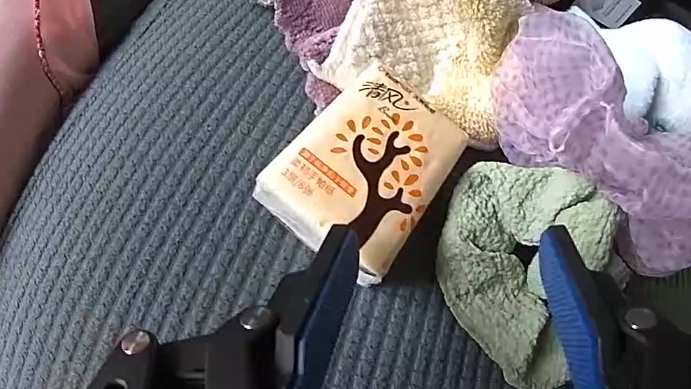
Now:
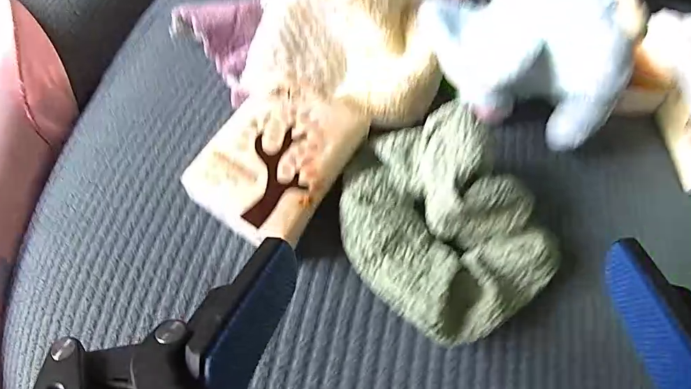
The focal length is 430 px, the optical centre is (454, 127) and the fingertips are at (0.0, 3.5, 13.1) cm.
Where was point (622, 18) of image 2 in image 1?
out of view
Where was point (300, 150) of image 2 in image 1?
[403, 165]
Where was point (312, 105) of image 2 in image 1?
[415, 114]
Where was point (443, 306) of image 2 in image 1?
[529, 352]
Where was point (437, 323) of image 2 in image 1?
[520, 368]
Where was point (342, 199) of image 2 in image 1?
[447, 228]
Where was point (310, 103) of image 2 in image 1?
[413, 111]
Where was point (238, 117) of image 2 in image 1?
[331, 114]
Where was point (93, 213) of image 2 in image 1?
[116, 193]
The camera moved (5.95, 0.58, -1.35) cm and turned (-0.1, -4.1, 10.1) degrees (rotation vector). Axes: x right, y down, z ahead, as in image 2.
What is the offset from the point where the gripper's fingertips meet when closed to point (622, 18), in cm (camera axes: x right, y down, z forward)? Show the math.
Match in image 1: out of view, so can't triangulate
Depth: about 19.0 cm
Right of the camera: about 8.1 cm
Down from the camera: about -5.2 cm
Offset = (right, down, depth) - fingertips = (8.1, -5.2, 19.0) - (0.0, 3.5, 13.1) = (8.1, -8.7, 5.9) cm
Between the fingers? no
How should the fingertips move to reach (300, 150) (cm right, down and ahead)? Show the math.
Match in image 1: (403, 165)
Lens distortion: small
With the camera's turn undone = (403, 165) rotated by (0.1, 4.1, -10.1) degrees = (441, 170)
Disparity in x = 441 - 300 = 141 px
Pixels from centre = 441 - 454 = -13 px
Depth = (focal length * move right - pixels from centre * move ahead) / disparity = (430 * 5.95 - (-13) * (-1.35)) / 141 = (2558.5 - 17.55) / 141 = 2540.95 / 141 = 18.0 cm
Right of the camera: about -6.7 cm
Down from the camera: about 1.0 cm
Offset = (right, down, depth) - fingertips = (-6.7, 1.0, 18.0) - (0.0, 3.5, 13.1) = (-6.7, -2.5, 4.9) cm
Between the fingers? no
